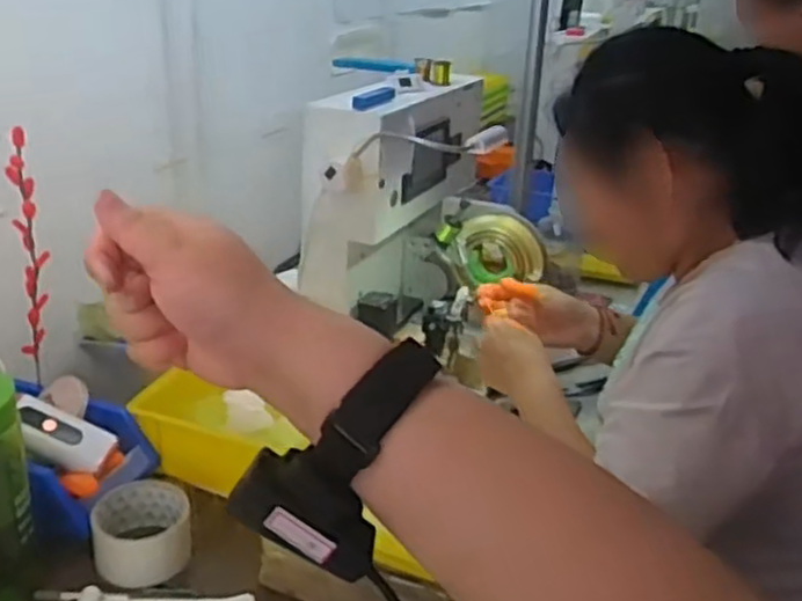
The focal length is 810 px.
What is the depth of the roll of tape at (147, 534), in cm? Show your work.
Endpoints: (141, 479), (141, 589)
True span ≈ 9.8 cm
Span in pixels = 589 - 479 = 110 px
Distance from the camera = focal length × true span / span in pixels = 810 × 9.8 / 110 = 72.2 cm
